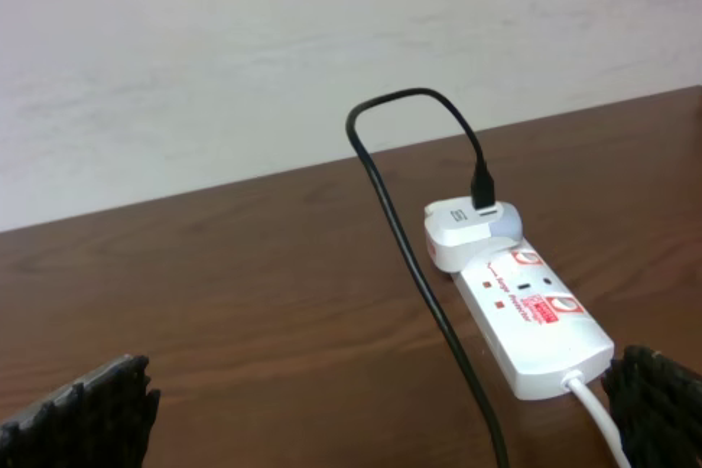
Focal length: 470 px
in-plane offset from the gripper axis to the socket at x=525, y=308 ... right by 99 millimetres / down by 101 millimetres
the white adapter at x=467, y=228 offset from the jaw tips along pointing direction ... 233 millimetres
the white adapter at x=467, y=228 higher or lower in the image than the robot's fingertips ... higher
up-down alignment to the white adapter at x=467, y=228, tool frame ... down by 70 millimetres
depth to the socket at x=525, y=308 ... 300 millimetres
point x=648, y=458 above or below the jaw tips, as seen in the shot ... below
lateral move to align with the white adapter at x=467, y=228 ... right by 69 millimetres
